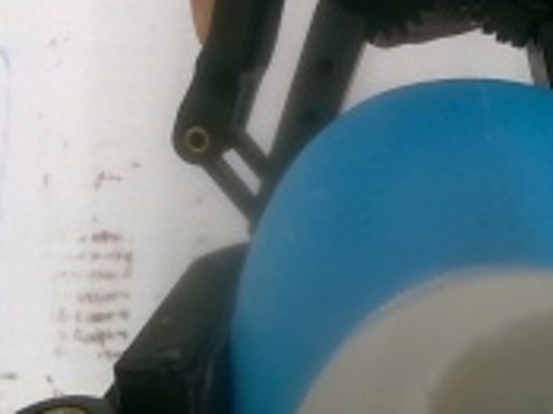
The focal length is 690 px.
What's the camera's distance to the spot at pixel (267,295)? 2.9 inches.
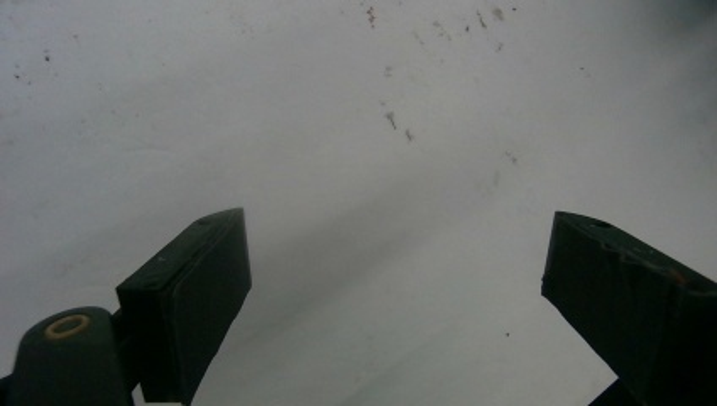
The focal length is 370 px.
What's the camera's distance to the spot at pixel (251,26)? 5.5 inches.
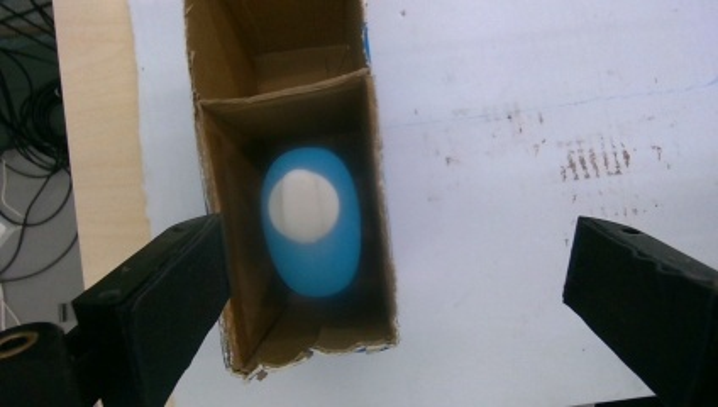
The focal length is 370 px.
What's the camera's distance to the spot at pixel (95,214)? 14.4 inches.
